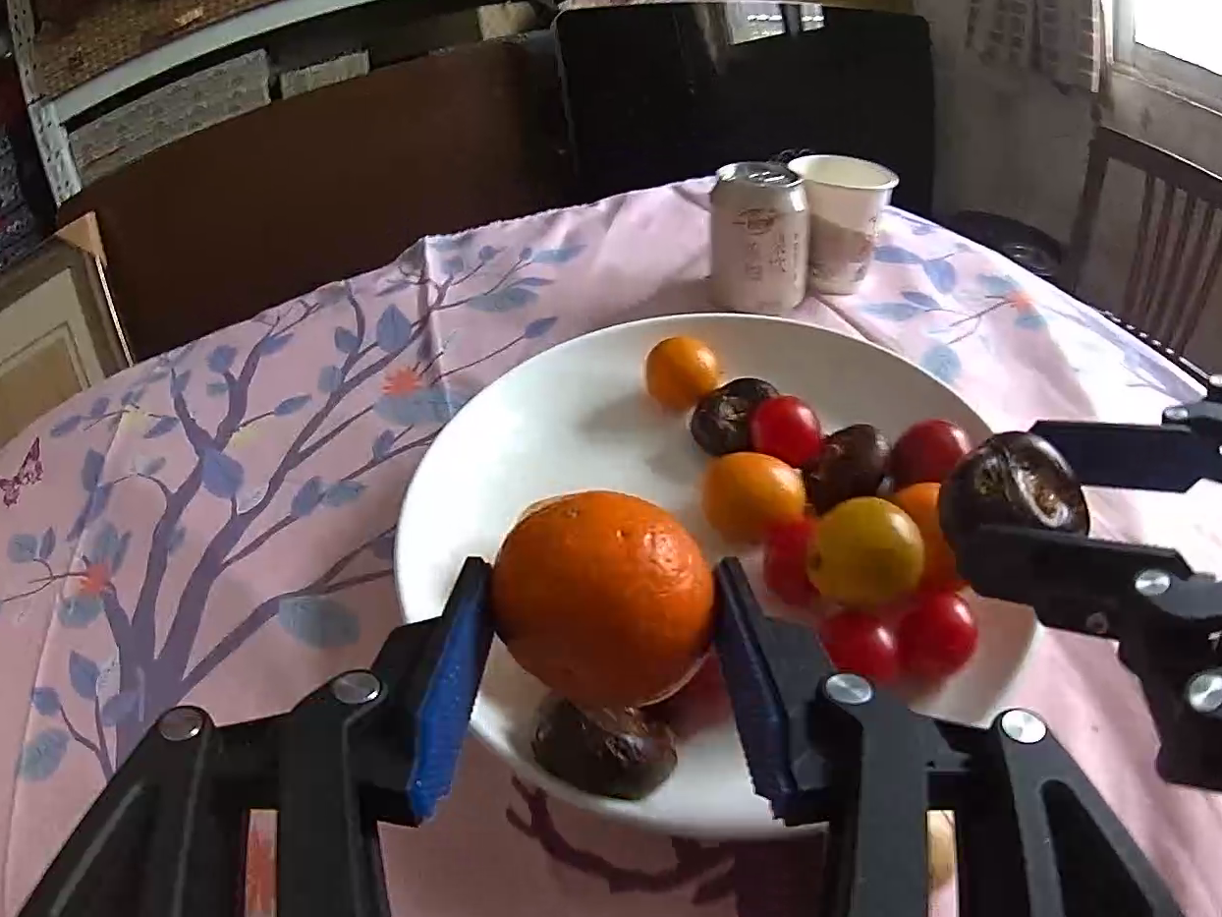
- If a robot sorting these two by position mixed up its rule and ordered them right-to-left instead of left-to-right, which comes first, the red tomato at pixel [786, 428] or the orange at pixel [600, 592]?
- the red tomato
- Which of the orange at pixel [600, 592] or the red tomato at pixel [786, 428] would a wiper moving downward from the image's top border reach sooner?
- the red tomato
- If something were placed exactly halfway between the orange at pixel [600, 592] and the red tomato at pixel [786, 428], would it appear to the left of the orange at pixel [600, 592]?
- no
